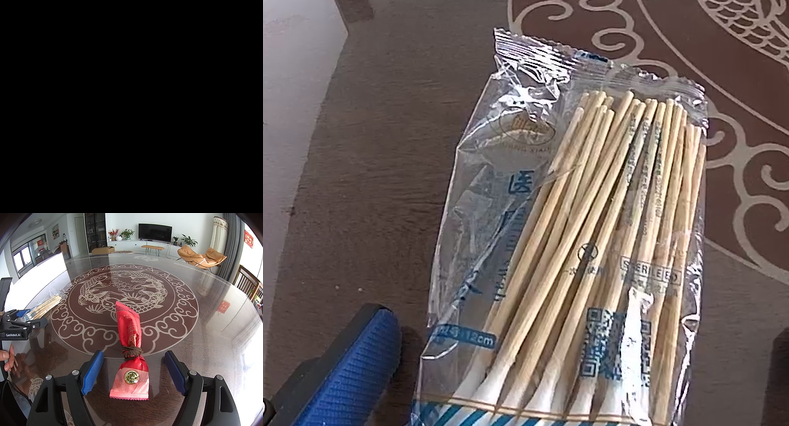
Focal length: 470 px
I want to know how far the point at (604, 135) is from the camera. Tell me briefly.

Approximately 12.7 cm.

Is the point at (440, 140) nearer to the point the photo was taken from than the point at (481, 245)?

no

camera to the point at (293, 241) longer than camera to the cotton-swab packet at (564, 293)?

yes

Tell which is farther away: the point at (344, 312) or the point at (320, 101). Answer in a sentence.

The point at (320, 101) is the farther one.

